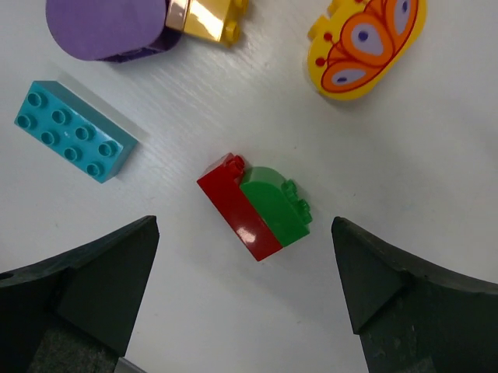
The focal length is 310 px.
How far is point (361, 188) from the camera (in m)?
0.200
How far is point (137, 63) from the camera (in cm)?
18.4
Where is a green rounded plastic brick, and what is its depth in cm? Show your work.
Location: (272, 194)
Edge pixels: (254, 167), (304, 236)
Size in pixels = √((304 − 254)² + (236 − 167)²) = 85 px
True size ≈ 5.1 cm
Distance from the camera = focal length × true size / size in pixels = 310 × 5.1 / 85 = 18.6 cm
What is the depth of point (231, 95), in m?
0.187
